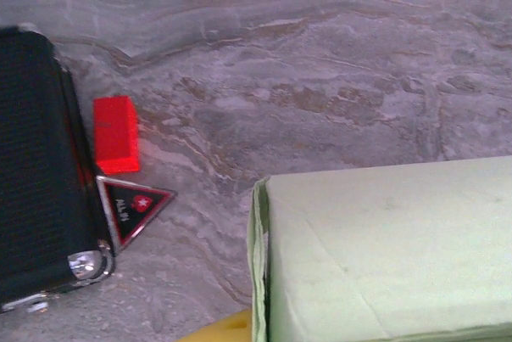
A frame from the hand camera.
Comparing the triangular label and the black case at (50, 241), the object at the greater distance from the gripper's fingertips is the triangular label.
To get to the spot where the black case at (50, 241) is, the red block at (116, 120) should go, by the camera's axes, 1 inch to the left, 4 inches down and 3 inches back.
